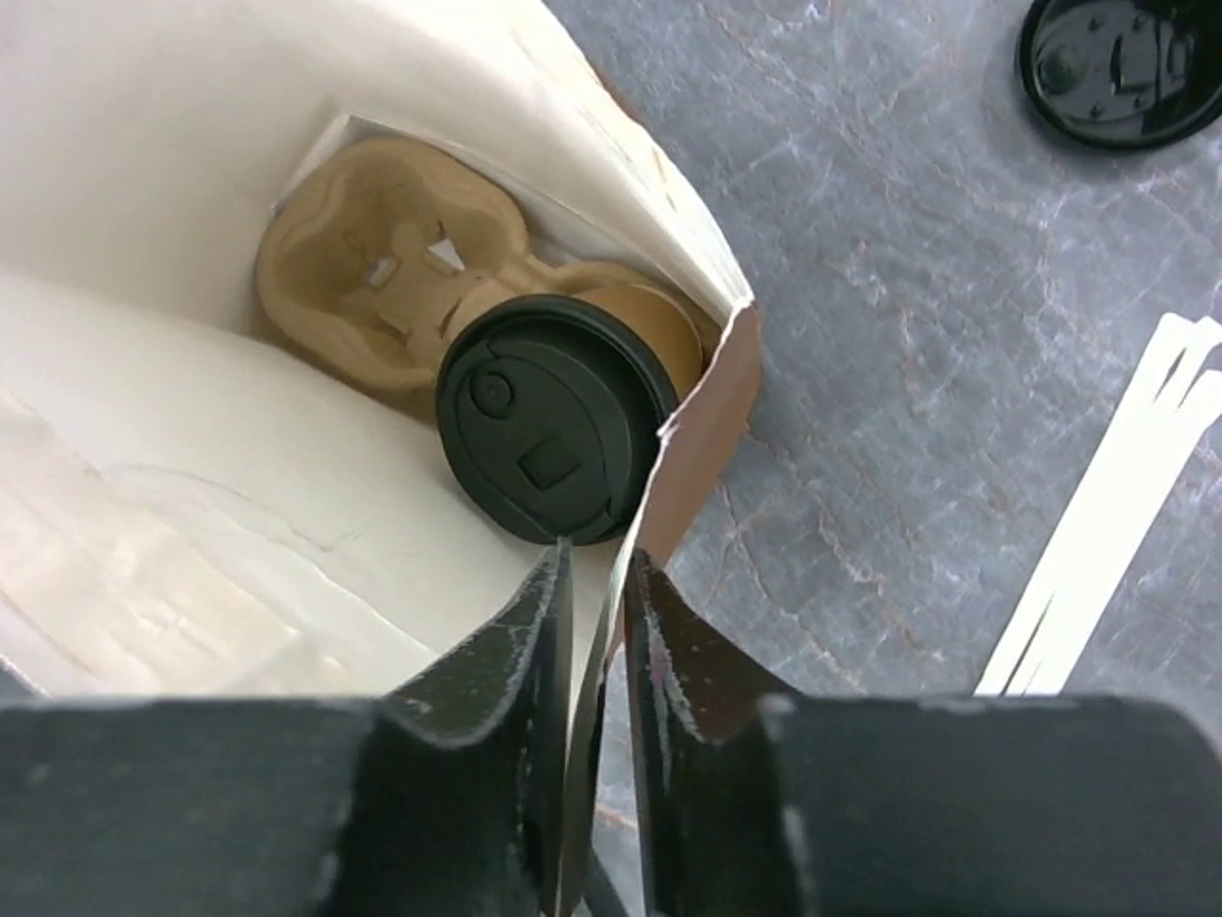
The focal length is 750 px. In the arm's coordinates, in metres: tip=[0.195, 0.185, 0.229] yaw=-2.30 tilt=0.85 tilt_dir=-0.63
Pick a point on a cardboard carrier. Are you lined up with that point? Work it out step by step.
Cardboard carrier: at (384, 268)
Where the gripper would land, going straight down: (633, 519)
Error right in the image: about -0.120 m
Error up in the image: about 0.104 m
Image right, in the arm's axes = (cos(yaw), sin(yaw)) = (cos(-2.30), sin(-2.30)) = (-0.666, -0.746)
Image up, in the arm's axes = (-sin(yaw), cos(yaw)) = (0.746, -0.666)
Move = error right * image right + error up * image up = -0.120 * (-0.666, -0.746) + 0.104 * (0.746, -0.666) = (0.158, 0.020) m
Goal = tip + move = (0.195, 0.185) + (0.158, 0.020) = (0.353, 0.205) m
Distance to move = sqrt(0.158^2 + 0.020^2) = 0.159 m
Lined up (within 0.02 m)? 0.159 >= 0.02, so no
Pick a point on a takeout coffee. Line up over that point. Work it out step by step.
Takeout coffee: at (556, 446)
Where the gripper would land, going straight down: (633, 519)
Error right in the image: about -0.025 m
Error up in the image: about 0.023 m
Image right, in the arm's axes = (cos(yaw), sin(yaw)) = (cos(-2.30), sin(-2.30)) = (-0.666, -0.746)
Image up, in the arm's axes = (-sin(yaw), cos(yaw)) = (0.746, -0.666)
Move = error right * image right + error up * image up = -0.025 * (-0.666, -0.746) + 0.023 * (0.746, -0.666) = (0.034, 0.003) m
Goal = tip + move = (0.195, 0.185) + (0.034, 0.003) = (0.229, 0.188) m
Distance to move = sqrt(0.034^2 + 0.003^2) = 0.034 m
Lined up to begin with (within 0.02 m)? 0.034 >= 0.02, so no
